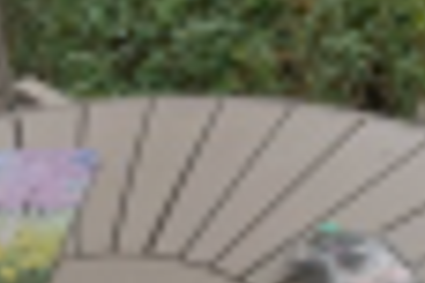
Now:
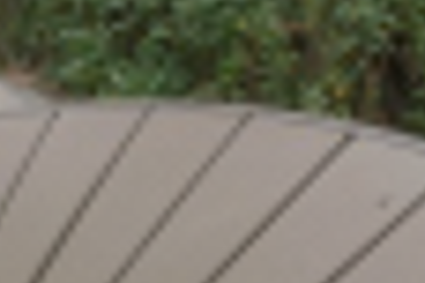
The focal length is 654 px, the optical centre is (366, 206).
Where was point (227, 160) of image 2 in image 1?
[284, 131]
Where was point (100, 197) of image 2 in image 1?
[205, 150]
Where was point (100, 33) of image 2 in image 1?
[103, 57]
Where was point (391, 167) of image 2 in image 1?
[390, 138]
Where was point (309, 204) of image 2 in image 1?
[341, 156]
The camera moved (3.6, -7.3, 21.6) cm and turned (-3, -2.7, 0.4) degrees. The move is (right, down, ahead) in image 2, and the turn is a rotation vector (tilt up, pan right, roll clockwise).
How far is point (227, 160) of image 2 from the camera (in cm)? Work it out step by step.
Match in image 1: (284, 131)
Lens distortion: small
Without the rotation = (284, 131) rotated by (3, 2.7, -0.4) degrees = (314, 97)
Disparity in x = 314 - 227 = 87 px
Pixels from centre = 314 - 366 = -52 px
Depth = (focal length * move right - pixels from centre * move ahead) / disparity = (654 * 3.6 - (-52) * 21.6) / 87 = (2354.4 - (-1123.2)) / 87 = 3477.6 / 87 = 40.0 cm
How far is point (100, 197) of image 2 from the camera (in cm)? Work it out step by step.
Match in image 1: (205, 150)
Lens distortion: too large to triangulate
Estimated depth: about 35.5 cm
